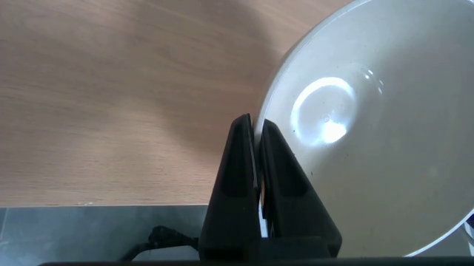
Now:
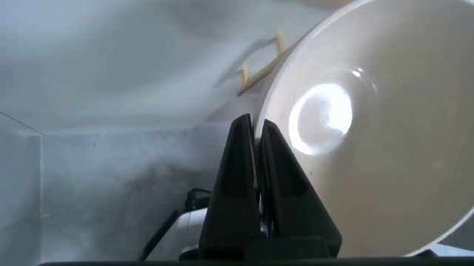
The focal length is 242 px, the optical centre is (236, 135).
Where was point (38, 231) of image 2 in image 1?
out of view
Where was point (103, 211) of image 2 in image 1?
[62, 240]
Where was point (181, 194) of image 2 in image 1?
[145, 229]
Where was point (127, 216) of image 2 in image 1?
[86, 246]
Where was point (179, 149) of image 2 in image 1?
hidden
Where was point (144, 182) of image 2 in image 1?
[110, 213]
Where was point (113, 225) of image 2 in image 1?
[70, 255]
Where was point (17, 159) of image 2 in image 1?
out of view
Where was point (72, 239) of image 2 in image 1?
out of view
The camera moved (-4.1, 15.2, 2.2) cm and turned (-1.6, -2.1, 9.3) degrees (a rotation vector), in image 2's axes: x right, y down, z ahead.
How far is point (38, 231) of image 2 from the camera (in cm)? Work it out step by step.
In image 1: out of view, so can't triangulate
Estimated depth ≈ 69.1 cm
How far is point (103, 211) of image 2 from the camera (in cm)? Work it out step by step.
In image 1: (62, 240)
Lens distortion: small
Without the rotation = (62, 240) rotated by (1.6, 2.1, -9.3) degrees = (95, 255)
Disparity in y = 255 - 211 = 44 px
Pixels from centre = 255 - 135 = 120 px
Depth = (focal length * move down - pixels from centre * move ahead) / disparity = (242 * 15.2 - 120 * 2.2) / 44 = (3678.4 - 264) / 44 = 3414.4 / 44 = 77.6 cm
